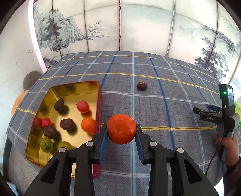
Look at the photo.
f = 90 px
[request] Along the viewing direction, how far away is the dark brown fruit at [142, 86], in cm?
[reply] I'd say 28.2 centimetres.
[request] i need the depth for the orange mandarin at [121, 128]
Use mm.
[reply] It's 94 millimetres away.
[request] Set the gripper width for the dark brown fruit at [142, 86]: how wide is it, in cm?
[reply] My estimate is 3.4 centimetres.
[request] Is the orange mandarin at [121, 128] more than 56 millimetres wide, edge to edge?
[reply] no
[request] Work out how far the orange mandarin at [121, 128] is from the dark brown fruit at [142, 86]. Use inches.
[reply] Around 8.4 inches, point to point.
